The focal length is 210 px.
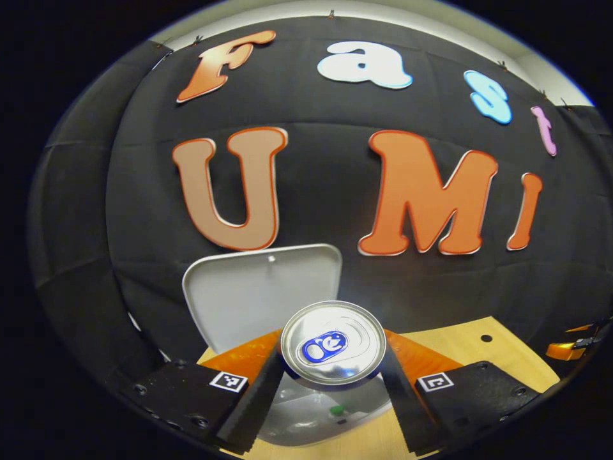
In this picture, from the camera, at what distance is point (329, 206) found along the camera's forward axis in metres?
0.443

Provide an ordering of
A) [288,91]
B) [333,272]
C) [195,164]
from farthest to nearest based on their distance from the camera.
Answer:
1. [195,164]
2. [288,91]
3. [333,272]

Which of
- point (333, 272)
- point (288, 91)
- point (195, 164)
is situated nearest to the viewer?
point (333, 272)

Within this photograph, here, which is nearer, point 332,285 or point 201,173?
point 332,285

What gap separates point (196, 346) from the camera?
65.3cm

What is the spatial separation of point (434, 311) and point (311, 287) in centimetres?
52.2

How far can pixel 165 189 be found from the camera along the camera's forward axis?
0.470 meters

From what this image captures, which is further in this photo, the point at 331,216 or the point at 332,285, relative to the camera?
the point at 331,216

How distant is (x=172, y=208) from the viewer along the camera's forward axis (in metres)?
0.484

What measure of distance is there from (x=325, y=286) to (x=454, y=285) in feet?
1.563

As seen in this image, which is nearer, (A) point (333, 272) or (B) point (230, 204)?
(A) point (333, 272)

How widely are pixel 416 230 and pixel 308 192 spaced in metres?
0.274

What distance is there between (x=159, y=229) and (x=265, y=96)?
1.620 feet

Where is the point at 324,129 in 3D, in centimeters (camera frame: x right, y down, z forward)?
(3.1, -24.8, 39.4)

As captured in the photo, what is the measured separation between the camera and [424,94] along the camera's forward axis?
34.5cm

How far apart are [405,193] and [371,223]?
0.111 metres

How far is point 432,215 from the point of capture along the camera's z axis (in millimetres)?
423

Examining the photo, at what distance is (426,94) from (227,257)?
59.3 centimetres

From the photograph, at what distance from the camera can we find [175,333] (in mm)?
608

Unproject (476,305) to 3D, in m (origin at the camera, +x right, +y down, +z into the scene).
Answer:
(0.621, 0.320, 0.517)

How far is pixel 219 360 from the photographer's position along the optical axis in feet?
0.290

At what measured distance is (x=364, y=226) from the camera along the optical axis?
451mm

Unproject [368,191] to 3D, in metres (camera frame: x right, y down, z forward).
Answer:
(0.134, -0.097, 0.425)
